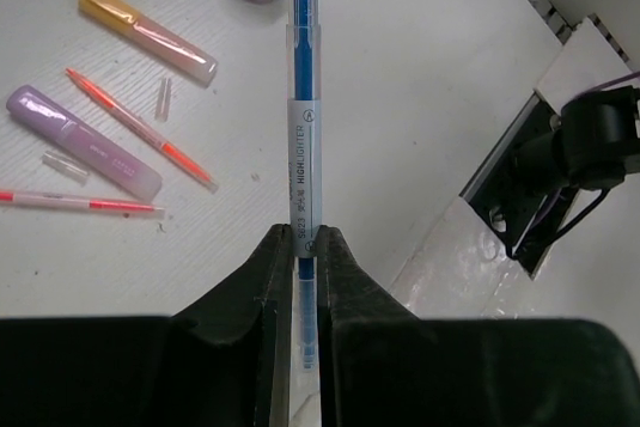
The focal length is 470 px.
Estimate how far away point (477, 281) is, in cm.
48.2
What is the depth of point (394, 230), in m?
0.456
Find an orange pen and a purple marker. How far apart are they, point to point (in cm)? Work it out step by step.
Orange pen: pixel (99, 96), depth ≈ 36.3 cm
Purple marker: pixel (35, 110), depth ≈ 33.1 cm
Difference in the image plane ≈ 3.5 cm
Depth difference = 36.3 - 33.1 = 3.2 cm
Straight-line distance = sqrt(difference in the image plane^2 + depth difference^2) = sqrt(3.5^2 + 3.2^2) = 4.7 cm
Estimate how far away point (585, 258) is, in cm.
55.8
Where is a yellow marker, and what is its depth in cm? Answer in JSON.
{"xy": [99, 4], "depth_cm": 37.0}
